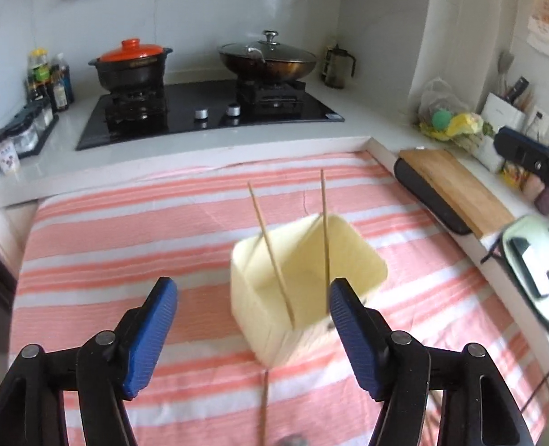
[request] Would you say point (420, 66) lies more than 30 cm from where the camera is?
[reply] Yes.
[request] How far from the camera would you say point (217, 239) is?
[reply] Roughly 47.2 cm.
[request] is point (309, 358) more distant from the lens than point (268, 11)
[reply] No.
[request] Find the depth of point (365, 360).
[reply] It's 7.7 cm away.
